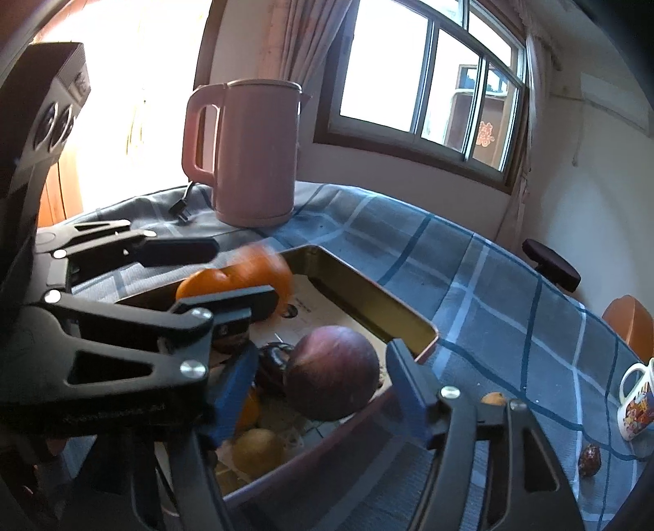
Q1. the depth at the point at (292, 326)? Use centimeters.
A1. 21.1 cm

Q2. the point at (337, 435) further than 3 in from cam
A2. Yes

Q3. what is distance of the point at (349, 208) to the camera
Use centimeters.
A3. 39.4 cm

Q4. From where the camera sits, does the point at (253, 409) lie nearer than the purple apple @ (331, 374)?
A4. No

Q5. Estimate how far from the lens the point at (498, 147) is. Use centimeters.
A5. 152.0 cm

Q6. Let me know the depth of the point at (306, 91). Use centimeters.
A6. 84.0 cm

